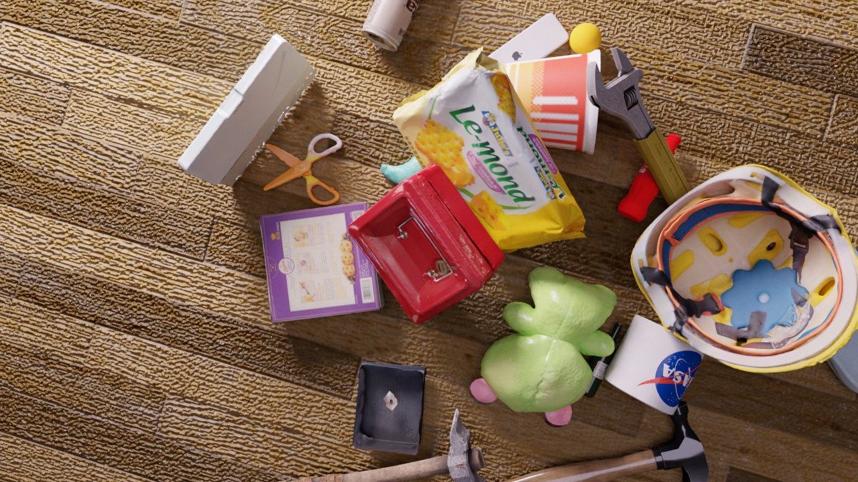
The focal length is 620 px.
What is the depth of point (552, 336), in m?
0.716
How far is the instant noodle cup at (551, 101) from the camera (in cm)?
76.5
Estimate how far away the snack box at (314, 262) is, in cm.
81.8
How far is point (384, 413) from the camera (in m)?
0.804
